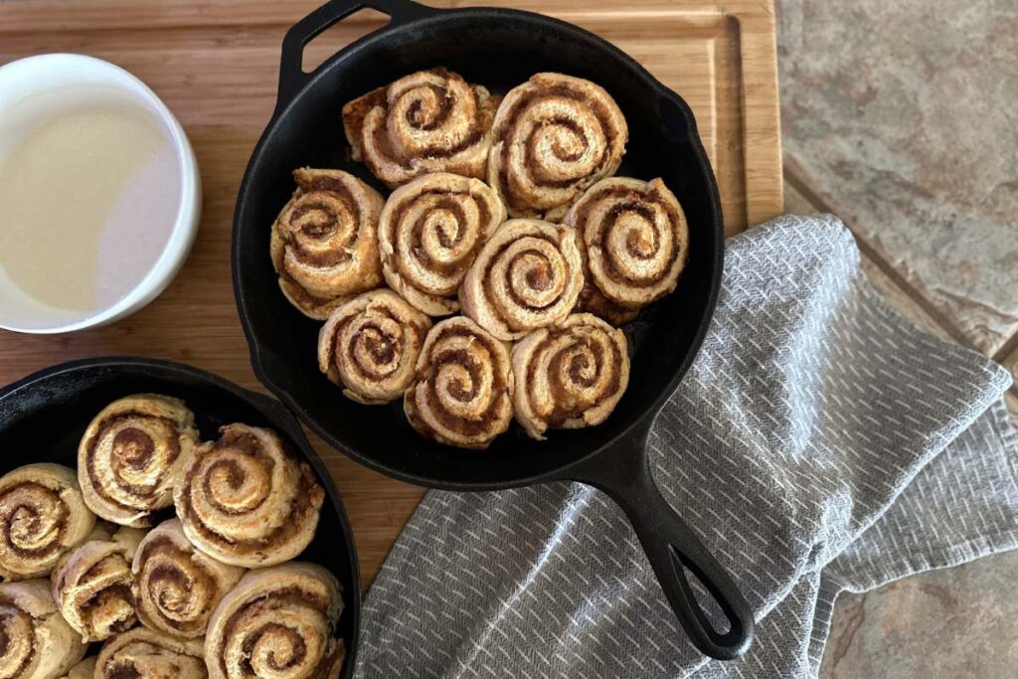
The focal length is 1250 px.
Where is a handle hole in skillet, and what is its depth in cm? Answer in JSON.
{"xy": [703, 595], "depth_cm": 79.2}
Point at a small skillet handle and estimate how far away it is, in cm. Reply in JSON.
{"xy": [670, 548], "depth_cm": 72.2}
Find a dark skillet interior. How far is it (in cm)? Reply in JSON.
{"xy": [498, 71], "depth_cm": 81.8}
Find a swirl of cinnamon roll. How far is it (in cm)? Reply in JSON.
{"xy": [423, 127], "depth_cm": 76.7}
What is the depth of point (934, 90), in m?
0.951
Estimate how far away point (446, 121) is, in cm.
77.0
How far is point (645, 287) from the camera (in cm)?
77.0
